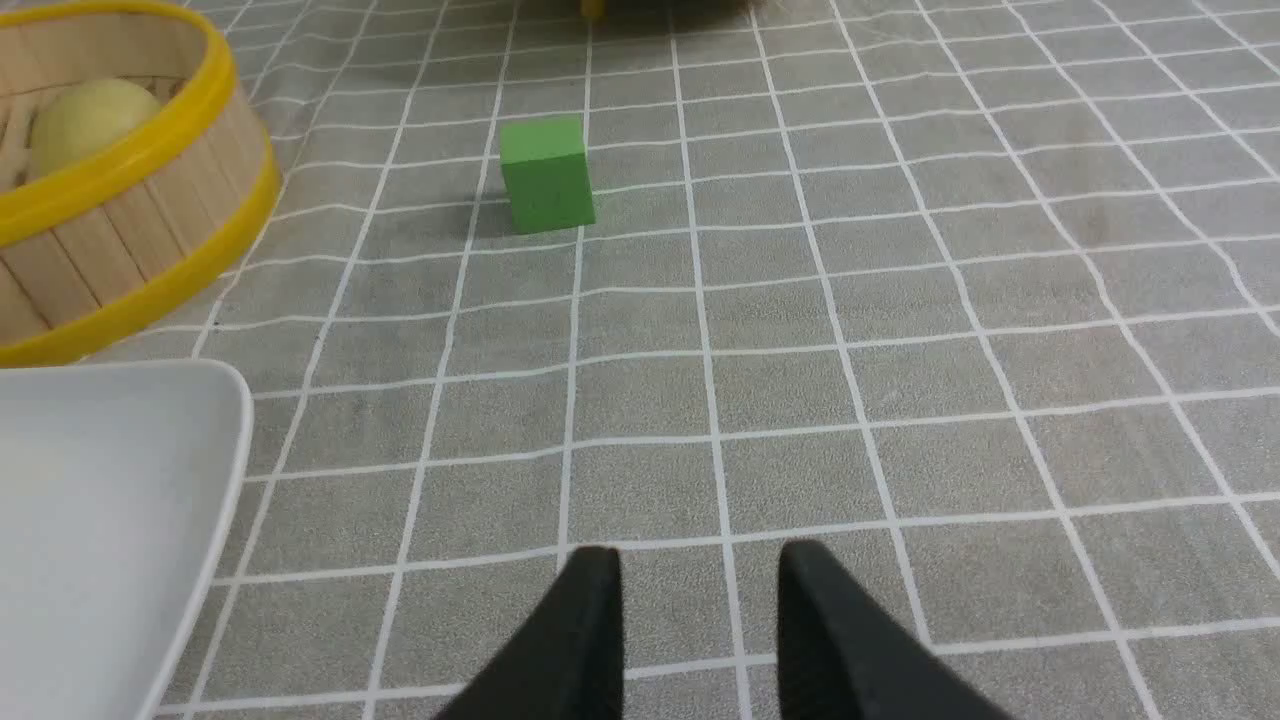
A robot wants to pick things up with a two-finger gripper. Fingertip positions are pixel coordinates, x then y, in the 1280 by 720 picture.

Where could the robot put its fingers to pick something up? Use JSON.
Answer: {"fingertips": [[487, 202], [614, 183]]}

